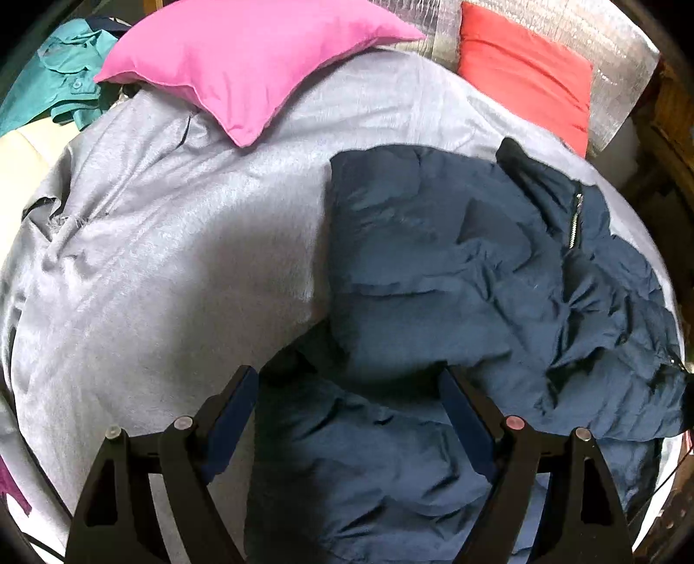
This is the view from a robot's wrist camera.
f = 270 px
| 3D distance between the navy jacket @ (456,269) and the surface at (453,453) | 0.11 m |
| range the surface at (138,198) to the surface at (489,302) | 0.35 m |
| depth to the surface at (489,302) | 0.14 m |
| distance camera to the surface at (138,198) | 0.22 m |
| the navy jacket @ (456,269) camera distance | 0.14 m |
| the surface at (155,402) z-depth | 0.14 m |
| estimated 3D distance, the surface at (122,341) to the surface at (466,105) | 0.52 m |
